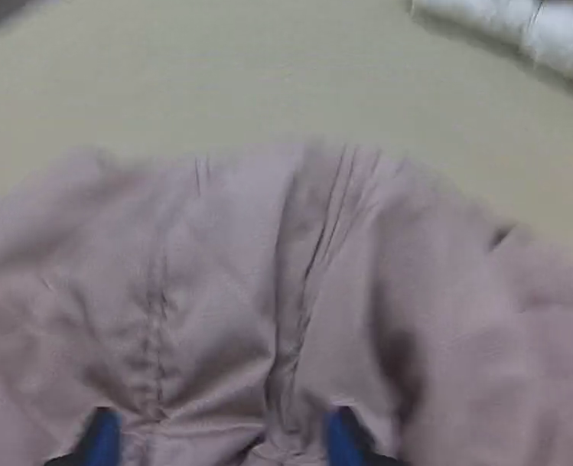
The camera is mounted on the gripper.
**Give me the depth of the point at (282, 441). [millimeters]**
~172 millimeters

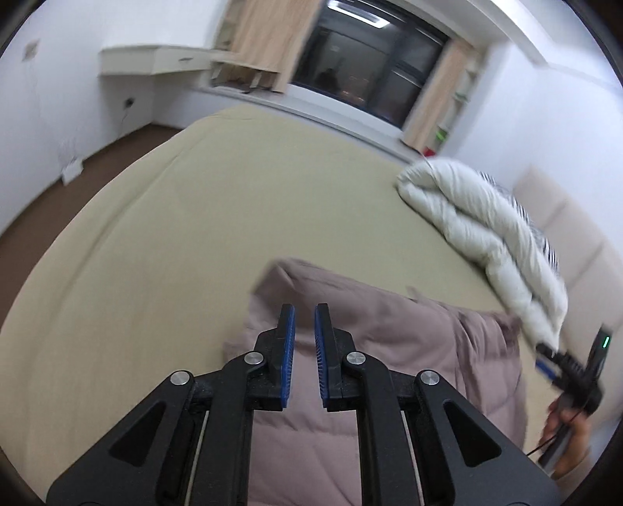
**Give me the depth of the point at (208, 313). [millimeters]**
~279 millimeters

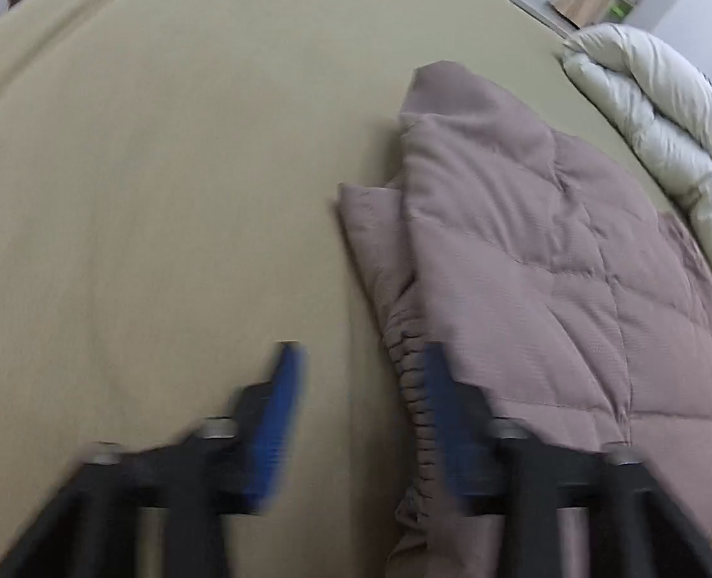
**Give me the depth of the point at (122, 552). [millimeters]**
~49 millimeters

